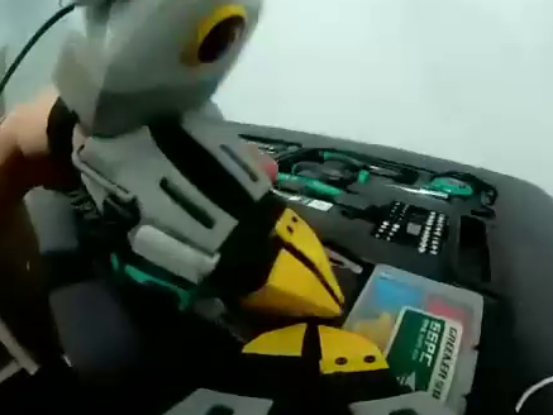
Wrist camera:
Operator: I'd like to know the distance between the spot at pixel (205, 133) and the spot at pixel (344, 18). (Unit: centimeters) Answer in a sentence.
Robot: The Euclidean distance from the spot at pixel (205, 133) to the spot at pixel (344, 18) measures 66.9 cm.
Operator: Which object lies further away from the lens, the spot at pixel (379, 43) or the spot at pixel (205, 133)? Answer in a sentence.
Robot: Out of the spot at pixel (379, 43) and the spot at pixel (205, 133), the one further from the camera is the spot at pixel (379, 43).
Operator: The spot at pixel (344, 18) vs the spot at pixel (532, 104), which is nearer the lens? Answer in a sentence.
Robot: Between the spot at pixel (344, 18) and the spot at pixel (532, 104), the one more in the foreground is the spot at pixel (532, 104).
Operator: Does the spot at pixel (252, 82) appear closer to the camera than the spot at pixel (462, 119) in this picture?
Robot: No
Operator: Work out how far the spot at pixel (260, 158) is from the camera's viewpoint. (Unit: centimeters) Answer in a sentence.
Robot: The spot at pixel (260, 158) has a depth from the camera of 14.7 cm.
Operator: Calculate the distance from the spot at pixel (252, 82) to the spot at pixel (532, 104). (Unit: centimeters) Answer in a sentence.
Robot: The vector from the spot at pixel (252, 82) to the spot at pixel (532, 104) has a length of 82.1 cm.
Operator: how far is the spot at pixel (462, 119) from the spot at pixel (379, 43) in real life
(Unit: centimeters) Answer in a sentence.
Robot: From the spot at pixel (379, 43) to the spot at pixel (462, 119) it is 27.7 cm.
